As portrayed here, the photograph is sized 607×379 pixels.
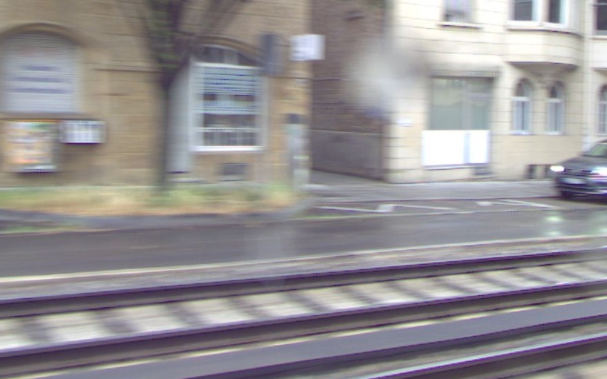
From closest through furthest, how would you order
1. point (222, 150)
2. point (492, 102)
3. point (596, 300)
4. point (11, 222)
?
point (596, 300), point (11, 222), point (222, 150), point (492, 102)

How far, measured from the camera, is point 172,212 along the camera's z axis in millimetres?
11876

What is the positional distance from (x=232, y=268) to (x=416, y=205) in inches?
319

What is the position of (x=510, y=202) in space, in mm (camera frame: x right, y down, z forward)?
(4647, 255, 16885)

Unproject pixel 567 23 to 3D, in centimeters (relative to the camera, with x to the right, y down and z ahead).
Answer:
(835, -510, 2354)

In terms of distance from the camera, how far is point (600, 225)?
1336 cm

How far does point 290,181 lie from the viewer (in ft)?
52.0

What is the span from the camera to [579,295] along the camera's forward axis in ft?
23.1

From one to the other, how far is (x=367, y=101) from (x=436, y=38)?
8.59 ft

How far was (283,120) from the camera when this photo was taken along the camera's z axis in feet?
52.3

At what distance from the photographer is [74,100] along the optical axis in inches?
622

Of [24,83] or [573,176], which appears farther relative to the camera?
[573,176]

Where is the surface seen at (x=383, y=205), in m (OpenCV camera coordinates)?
(1.60, 0.31, 14.96)

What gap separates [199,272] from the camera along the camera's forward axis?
7.76 metres

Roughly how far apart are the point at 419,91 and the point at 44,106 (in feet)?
34.4

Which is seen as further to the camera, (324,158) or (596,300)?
(324,158)

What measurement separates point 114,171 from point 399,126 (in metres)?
8.37

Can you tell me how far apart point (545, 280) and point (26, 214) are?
758 cm

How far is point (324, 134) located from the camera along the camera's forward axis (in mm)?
23031

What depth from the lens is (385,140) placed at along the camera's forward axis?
20638mm

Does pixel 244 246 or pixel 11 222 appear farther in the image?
pixel 11 222

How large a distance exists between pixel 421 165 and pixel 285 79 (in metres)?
5.16

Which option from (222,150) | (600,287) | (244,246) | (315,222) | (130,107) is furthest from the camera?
(222,150)
